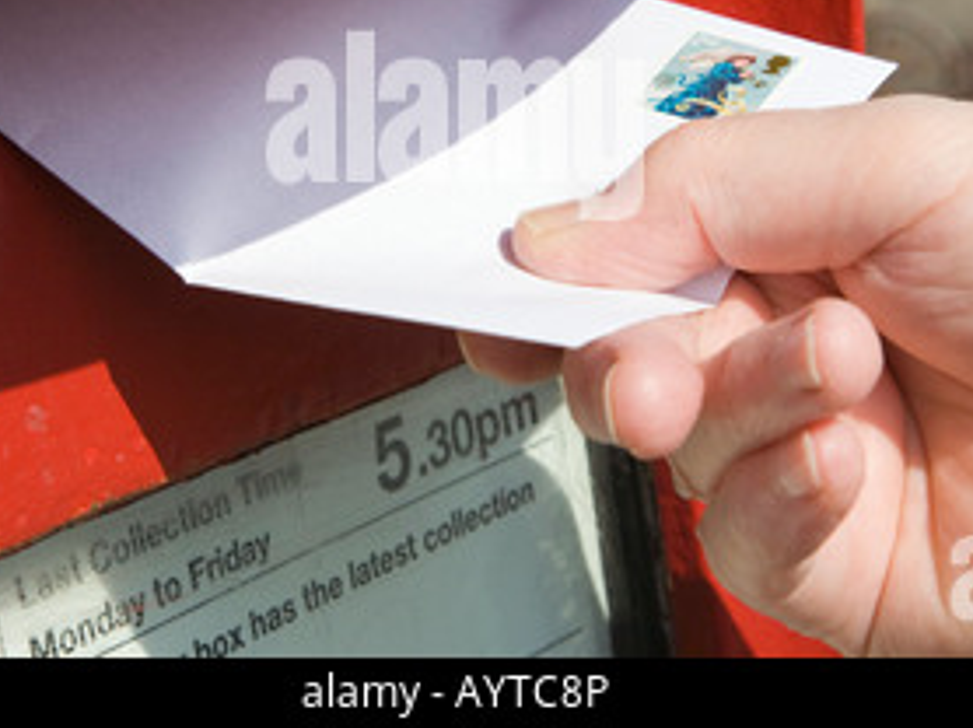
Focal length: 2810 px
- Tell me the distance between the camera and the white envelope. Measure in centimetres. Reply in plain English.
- I'd estimate 46.6 centimeters.
